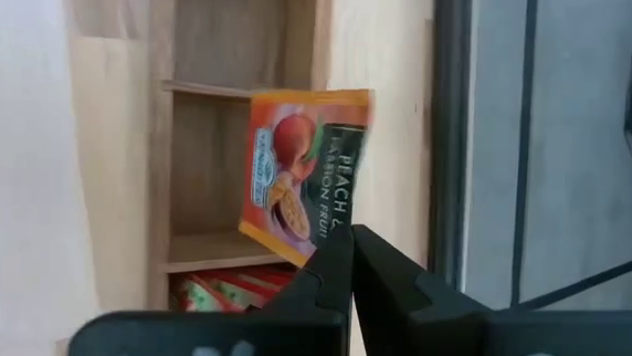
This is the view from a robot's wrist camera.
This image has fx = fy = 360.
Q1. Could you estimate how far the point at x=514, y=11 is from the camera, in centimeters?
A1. 150.3 centimeters

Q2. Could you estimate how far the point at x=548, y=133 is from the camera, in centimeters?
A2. 169.8 centimeters

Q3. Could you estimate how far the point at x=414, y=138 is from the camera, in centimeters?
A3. 26.8 centimeters

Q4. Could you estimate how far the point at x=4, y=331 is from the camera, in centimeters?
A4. 16.9 centimeters

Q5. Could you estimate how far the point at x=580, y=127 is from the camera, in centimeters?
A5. 181.3 centimeters

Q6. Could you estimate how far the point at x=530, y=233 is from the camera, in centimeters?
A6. 173.4 centimeters

